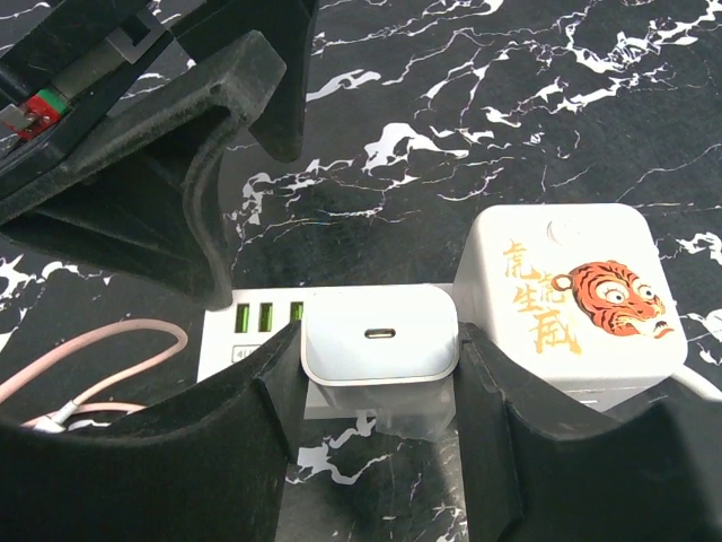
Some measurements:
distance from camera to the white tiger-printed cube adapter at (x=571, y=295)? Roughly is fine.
Around 13 cm.
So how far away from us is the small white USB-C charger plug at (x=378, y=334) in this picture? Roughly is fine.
Around 13 cm.
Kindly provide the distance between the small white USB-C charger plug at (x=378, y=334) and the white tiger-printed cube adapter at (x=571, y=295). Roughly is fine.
Around 6 cm.
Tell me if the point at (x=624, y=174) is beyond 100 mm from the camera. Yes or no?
Yes.
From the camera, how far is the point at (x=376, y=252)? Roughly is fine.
Around 24 cm.
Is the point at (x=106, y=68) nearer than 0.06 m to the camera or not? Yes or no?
No.
